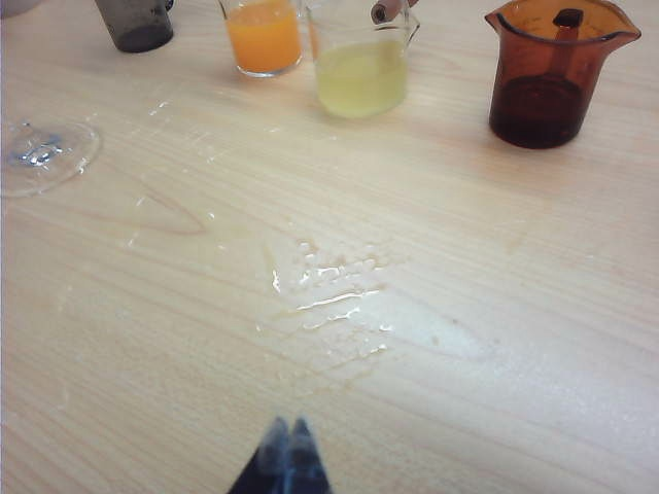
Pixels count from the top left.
What distance is the goblet @ (42, 154) from the camera at?
About 30.0 cm.
Depth to the spot at (94, 472), please.
About 16.7 cm.
what's the gap in depth from the spot at (504, 373) to the spot at (358, 245)
About 4.9 cm.
how far the spot at (587, 66) from the goblet @ (42, 154)
About 31.8 cm.
is the spot at (430, 166) behind the spot at (387, 275) depth-wise
Reply YES or NO.
YES.
What's the camera's distance to the spot at (404, 181)?
About 25.4 cm.
what is distance of the spot at (587, 66) to the camera
About 22.6 cm.
